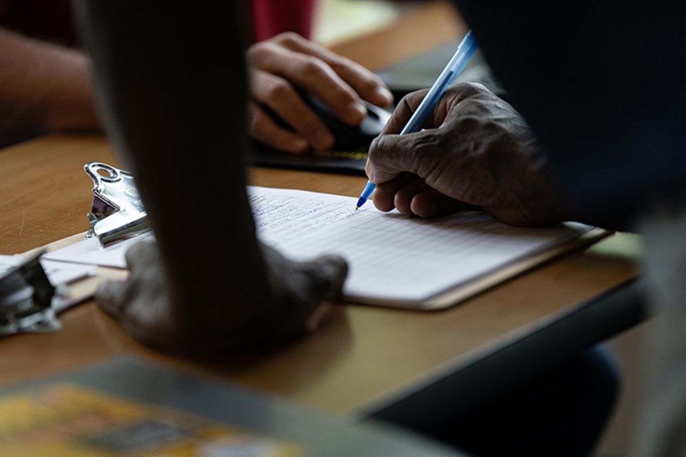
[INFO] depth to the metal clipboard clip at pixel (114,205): 1002 mm
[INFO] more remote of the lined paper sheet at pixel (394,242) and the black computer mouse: The black computer mouse
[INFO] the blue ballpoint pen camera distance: 998 mm
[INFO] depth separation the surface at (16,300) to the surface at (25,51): 720 mm
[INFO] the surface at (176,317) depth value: 781 mm
